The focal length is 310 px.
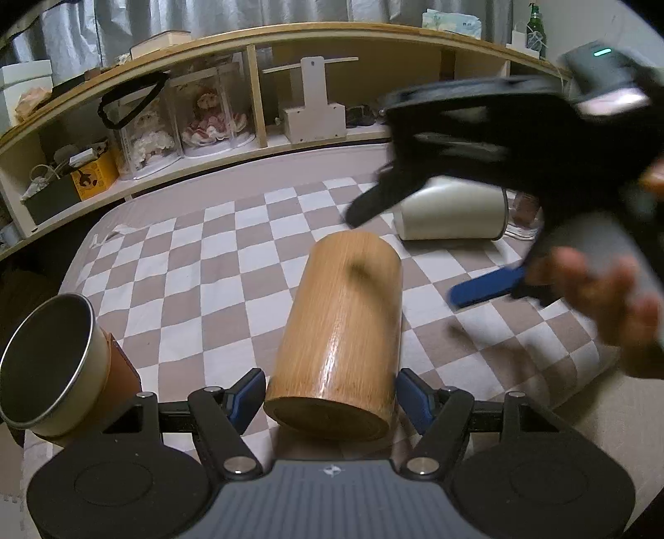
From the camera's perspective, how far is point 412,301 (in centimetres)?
25.6

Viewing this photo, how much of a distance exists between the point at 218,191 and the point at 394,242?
13.95 inches

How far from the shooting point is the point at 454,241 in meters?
0.307

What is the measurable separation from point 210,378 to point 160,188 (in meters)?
0.596

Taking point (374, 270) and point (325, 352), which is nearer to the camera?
point (325, 352)

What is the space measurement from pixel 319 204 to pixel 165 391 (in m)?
0.270

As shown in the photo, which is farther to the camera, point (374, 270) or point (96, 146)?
point (96, 146)

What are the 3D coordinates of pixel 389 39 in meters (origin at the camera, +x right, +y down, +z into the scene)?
(0.143, -0.644, 0.544)

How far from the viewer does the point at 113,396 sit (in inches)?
5.03

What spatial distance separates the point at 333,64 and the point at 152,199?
63.0 cm

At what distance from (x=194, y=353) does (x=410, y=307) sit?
179 mm

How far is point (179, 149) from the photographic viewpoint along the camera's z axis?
0.642 metres

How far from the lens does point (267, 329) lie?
24.2 cm

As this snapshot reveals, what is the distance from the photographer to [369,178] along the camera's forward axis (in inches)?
15.89

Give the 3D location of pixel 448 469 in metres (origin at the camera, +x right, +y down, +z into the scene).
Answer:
(0.027, 0.039, 0.061)

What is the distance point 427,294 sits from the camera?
26.0cm

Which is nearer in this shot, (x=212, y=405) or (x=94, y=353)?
(x=212, y=405)

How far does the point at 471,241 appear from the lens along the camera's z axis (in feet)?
1.009

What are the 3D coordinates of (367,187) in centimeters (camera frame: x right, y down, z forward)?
(4.7, -15.1, 38.6)

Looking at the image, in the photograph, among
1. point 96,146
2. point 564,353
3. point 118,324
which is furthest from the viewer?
point 96,146

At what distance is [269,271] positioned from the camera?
0.287m

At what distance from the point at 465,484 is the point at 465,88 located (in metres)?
0.116

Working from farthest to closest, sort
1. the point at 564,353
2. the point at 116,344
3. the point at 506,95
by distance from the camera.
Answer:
the point at 564,353
the point at 116,344
the point at 506,95
